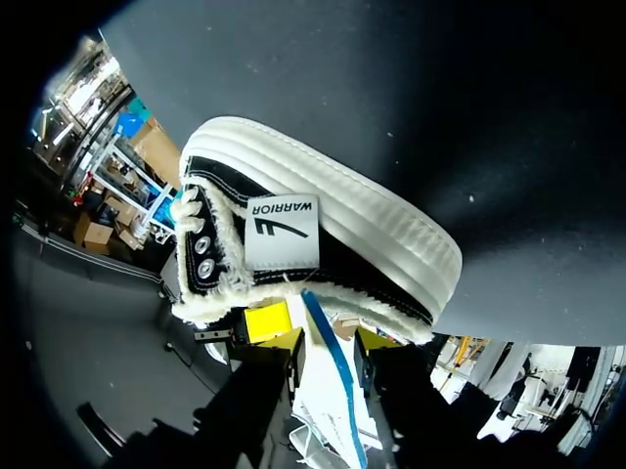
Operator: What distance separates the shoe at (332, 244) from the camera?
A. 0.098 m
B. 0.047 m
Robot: A.
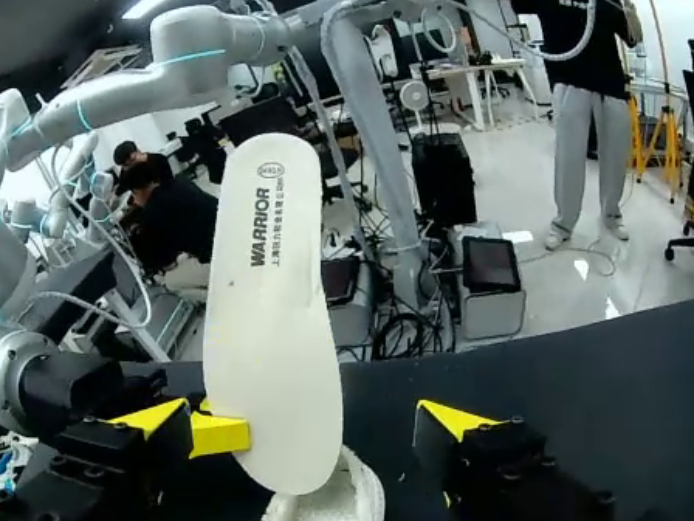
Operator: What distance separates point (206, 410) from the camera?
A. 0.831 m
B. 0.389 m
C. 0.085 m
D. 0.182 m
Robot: D.
